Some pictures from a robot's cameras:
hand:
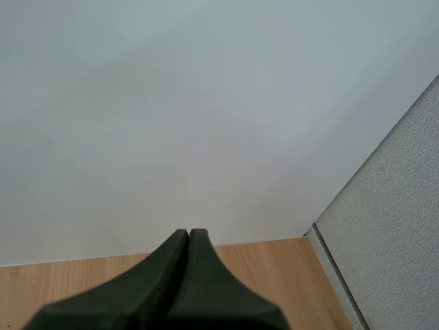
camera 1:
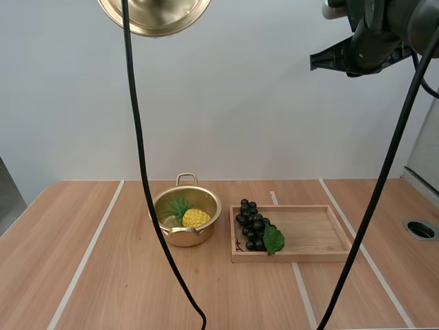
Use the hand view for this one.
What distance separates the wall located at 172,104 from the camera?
26.5 centimetres
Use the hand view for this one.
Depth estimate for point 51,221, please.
36.3 centimetres
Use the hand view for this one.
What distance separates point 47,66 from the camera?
21.2 centimetres
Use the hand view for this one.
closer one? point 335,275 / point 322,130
point 322,130
